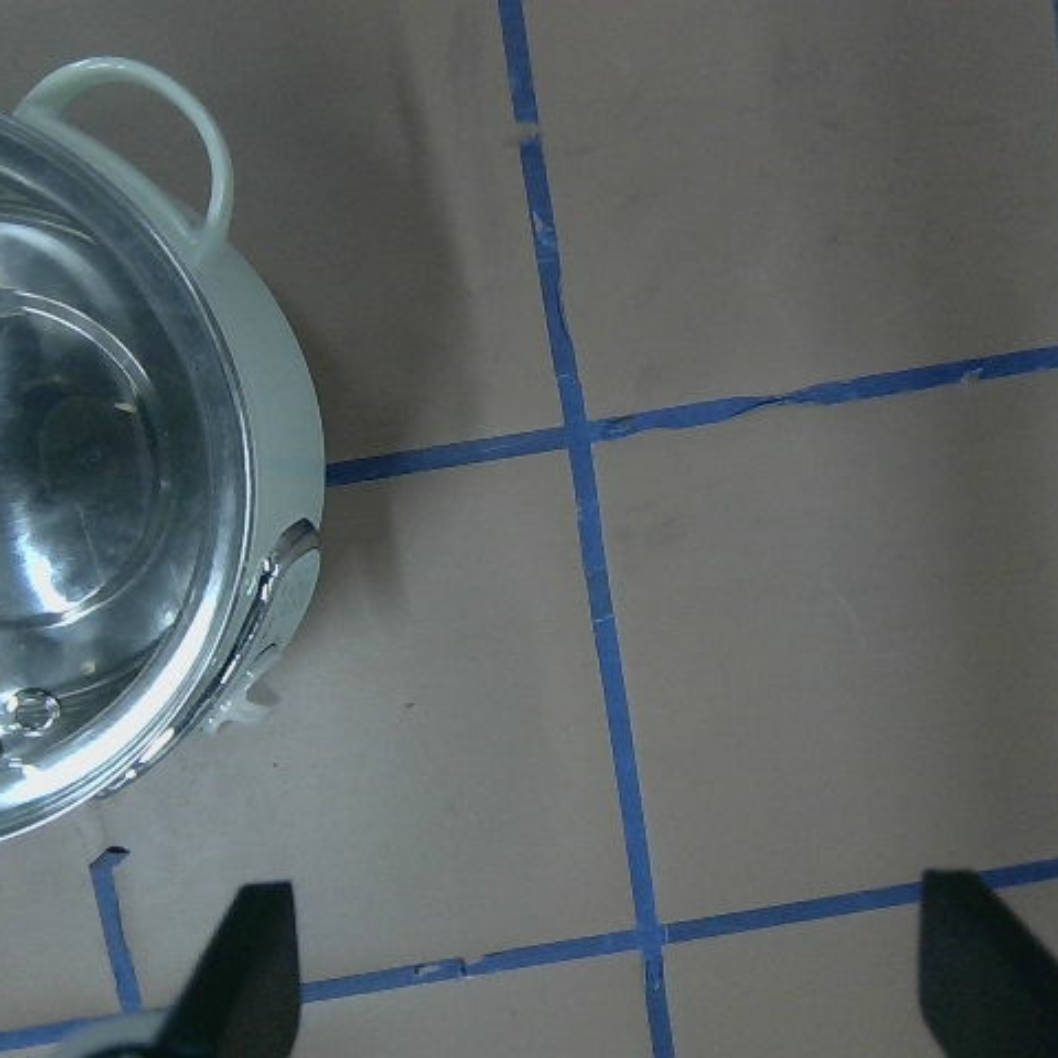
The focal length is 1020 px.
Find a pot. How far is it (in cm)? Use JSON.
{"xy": [71, 446], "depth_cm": 40.6}
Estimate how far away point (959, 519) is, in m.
0.457
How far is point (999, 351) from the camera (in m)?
0.449
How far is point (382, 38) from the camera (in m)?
0.427
